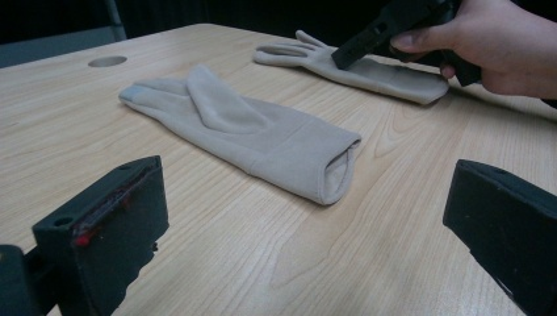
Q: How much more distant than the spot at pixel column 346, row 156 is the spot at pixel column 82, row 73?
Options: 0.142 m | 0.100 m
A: 0.142 m
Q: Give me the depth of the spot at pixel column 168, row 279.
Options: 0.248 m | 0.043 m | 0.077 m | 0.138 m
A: 0.138 m
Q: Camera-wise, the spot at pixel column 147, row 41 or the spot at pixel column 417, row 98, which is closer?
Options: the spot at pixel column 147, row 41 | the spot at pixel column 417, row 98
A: the spot at pixel column 417, row 98
